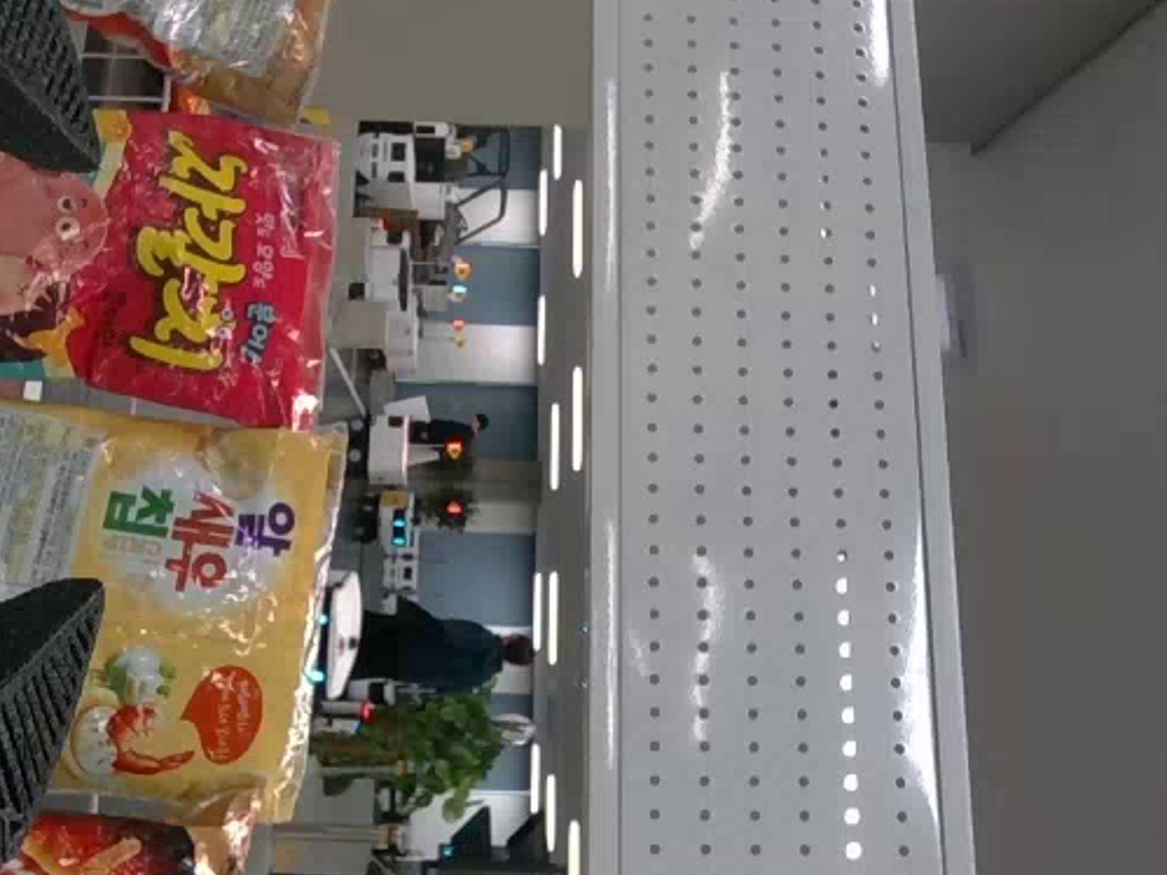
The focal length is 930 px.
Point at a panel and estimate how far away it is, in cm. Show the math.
Position in the image: (772, 403)
Opposite edges: (595, 405), (943, 402)
Span in the image = √((943 − 595)² + (405 − 402)²) = 348 px
Actual span ≈ 18.7 cm
Distance = focal length × actual span / span in the image = 930 × 18.7 / 348 = 50.0 cm
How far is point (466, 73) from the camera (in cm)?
237.0
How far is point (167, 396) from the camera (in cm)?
44.0
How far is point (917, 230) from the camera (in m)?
0.507
